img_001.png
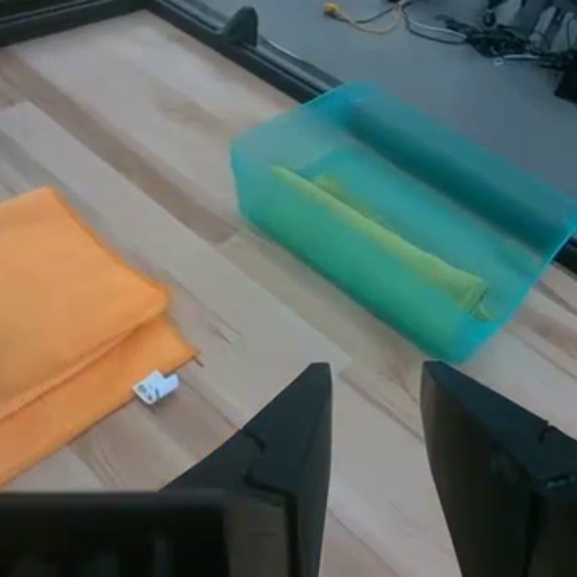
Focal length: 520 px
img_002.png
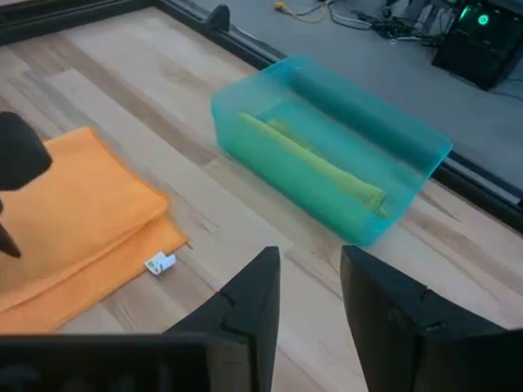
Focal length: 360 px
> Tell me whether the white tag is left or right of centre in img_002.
left
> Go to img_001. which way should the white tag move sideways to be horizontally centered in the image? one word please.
right
